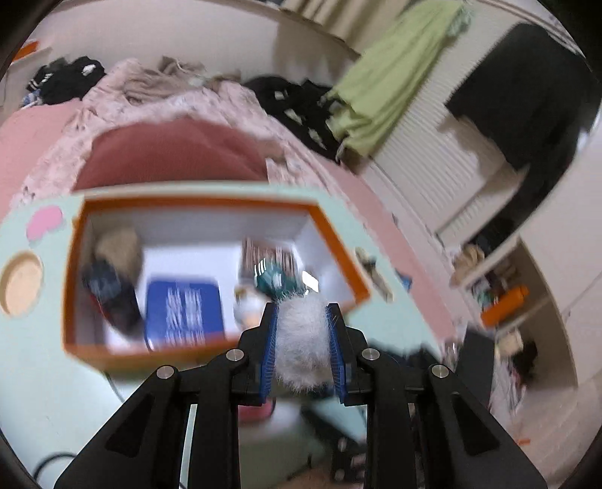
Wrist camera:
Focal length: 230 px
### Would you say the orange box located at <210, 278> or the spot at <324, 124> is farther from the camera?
That's the spot at <324, 124>.

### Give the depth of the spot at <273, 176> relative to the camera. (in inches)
Roughly 23.7in from the viewpoint.

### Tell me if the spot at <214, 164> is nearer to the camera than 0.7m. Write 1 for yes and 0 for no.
1

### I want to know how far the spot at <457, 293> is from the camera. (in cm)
About 71.6cm.

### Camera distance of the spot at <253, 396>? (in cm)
Maybe 6.1cm.

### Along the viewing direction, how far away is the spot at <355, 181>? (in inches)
Roughly 39.9in.

